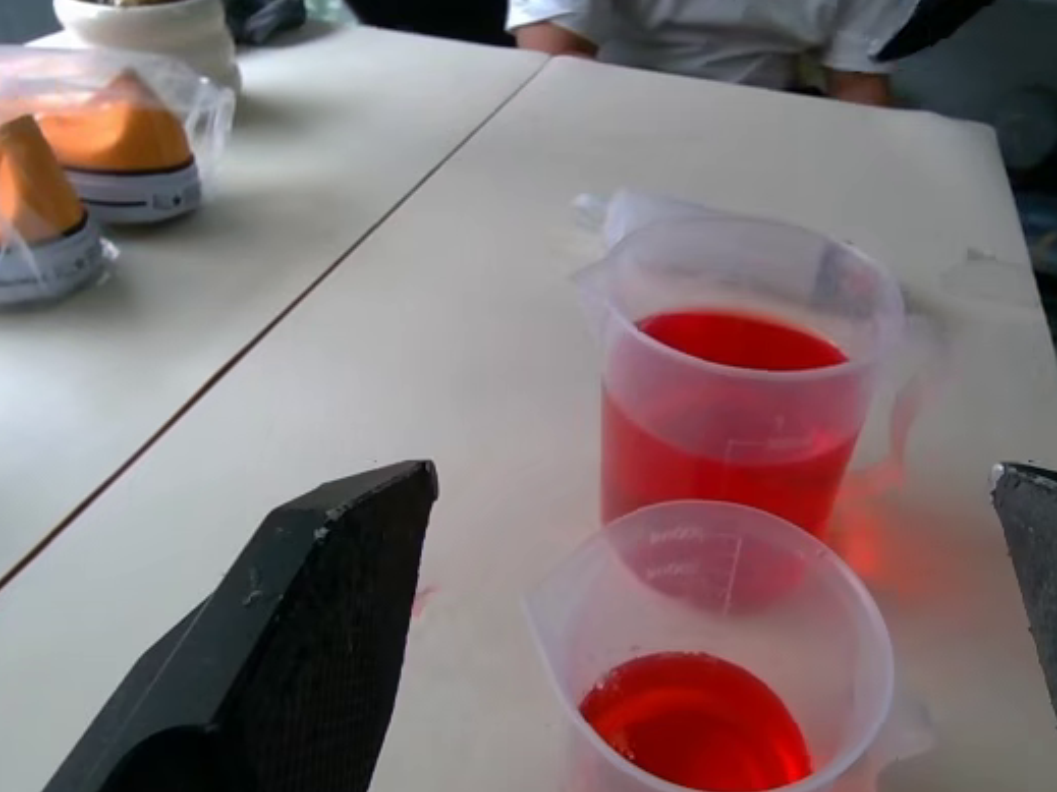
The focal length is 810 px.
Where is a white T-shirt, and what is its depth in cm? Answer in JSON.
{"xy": [671, 7], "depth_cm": 92.8}
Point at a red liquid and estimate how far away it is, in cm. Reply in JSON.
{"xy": [644, 469], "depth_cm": 24.3}
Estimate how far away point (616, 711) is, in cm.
20.0
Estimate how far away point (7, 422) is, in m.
0.307
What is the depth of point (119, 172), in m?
0.400
